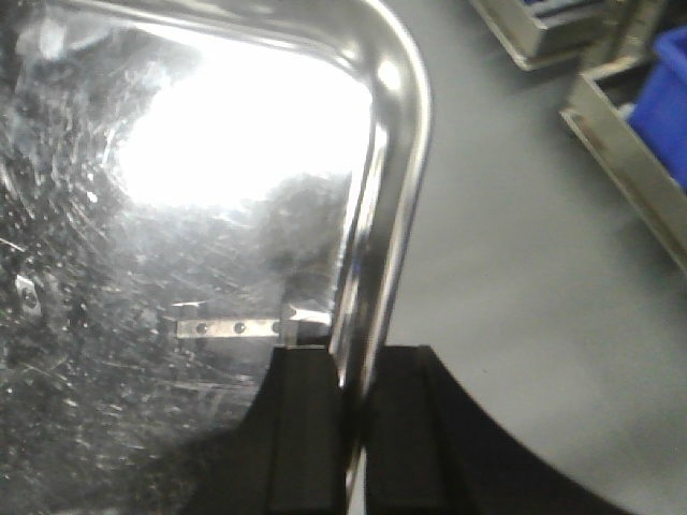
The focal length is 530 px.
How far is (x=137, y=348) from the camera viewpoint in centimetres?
14.8

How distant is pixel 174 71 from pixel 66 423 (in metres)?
0.102

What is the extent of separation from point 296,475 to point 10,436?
11.0 centimetres

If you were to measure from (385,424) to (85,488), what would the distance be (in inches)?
4.04

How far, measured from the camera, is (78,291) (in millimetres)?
148

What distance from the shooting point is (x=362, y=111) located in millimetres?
146

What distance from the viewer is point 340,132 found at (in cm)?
14.8

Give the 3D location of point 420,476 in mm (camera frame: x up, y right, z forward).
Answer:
(-35, 11, 79)

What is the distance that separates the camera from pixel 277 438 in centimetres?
8.4

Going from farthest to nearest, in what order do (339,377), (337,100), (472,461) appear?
(337,100)
(339,377)
(472,461)

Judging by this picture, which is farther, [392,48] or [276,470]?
[392,48]

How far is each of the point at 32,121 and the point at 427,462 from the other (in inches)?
5.44

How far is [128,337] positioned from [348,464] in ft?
0.269

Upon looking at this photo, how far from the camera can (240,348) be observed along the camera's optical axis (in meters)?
0.149

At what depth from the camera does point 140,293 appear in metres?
0.148

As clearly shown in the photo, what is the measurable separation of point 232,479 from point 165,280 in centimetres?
8.5

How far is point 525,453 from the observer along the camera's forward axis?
7.5cm

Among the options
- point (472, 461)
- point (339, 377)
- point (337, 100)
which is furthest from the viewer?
point (337, 100)

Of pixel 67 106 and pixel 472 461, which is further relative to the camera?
pixel 67 106

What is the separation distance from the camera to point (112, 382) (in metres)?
0.148

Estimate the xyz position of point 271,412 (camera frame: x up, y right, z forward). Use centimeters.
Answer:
(-2.9, -1.2, 9.0)

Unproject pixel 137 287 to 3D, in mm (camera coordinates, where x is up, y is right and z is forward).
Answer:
(-13, -57, 148)

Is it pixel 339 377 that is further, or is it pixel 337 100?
pixel 337 100
